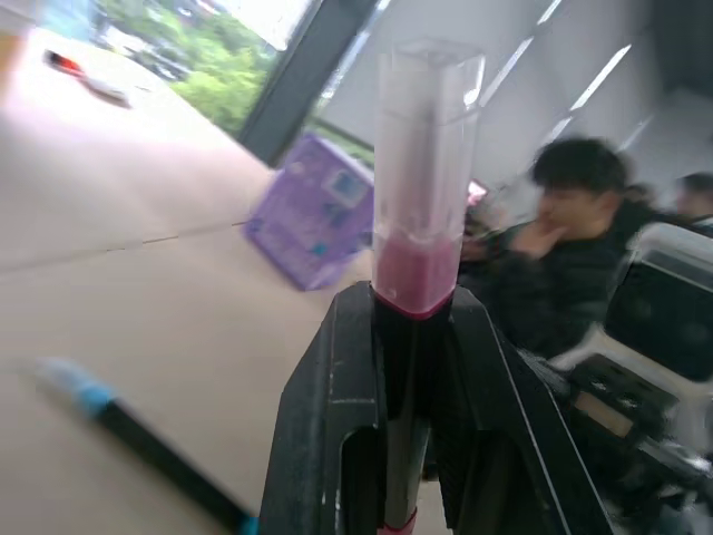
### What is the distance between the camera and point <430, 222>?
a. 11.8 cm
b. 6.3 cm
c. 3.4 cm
b

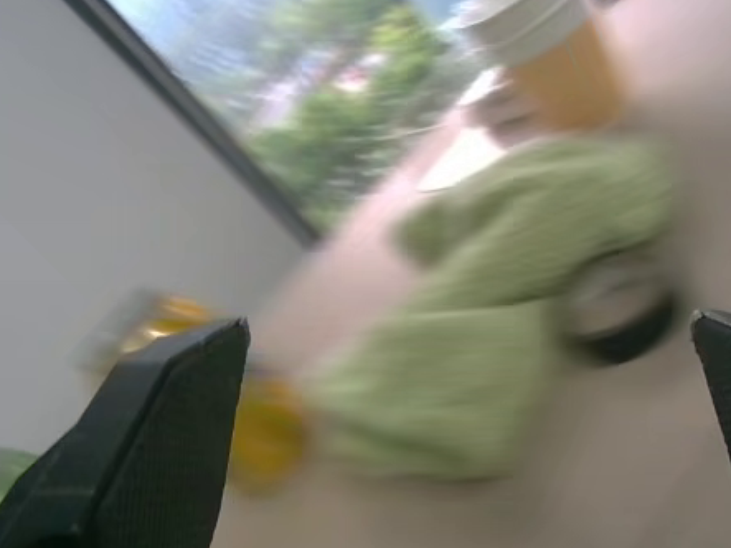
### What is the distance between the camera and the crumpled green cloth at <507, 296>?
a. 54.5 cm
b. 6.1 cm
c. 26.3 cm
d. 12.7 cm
c

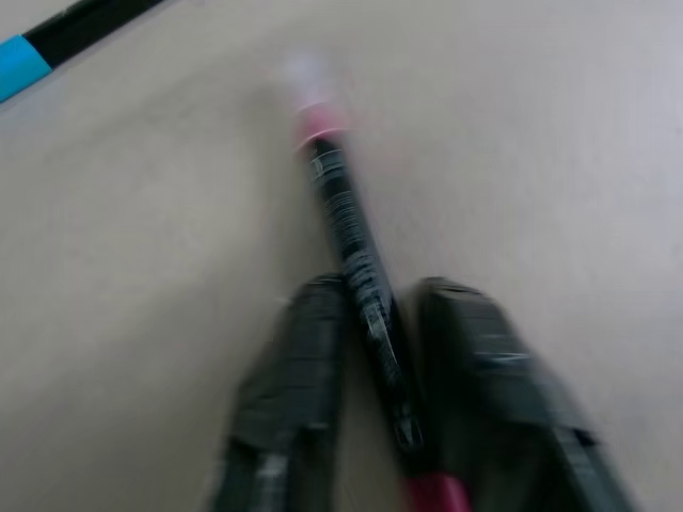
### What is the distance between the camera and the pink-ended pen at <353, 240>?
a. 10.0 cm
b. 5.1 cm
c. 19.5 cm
a

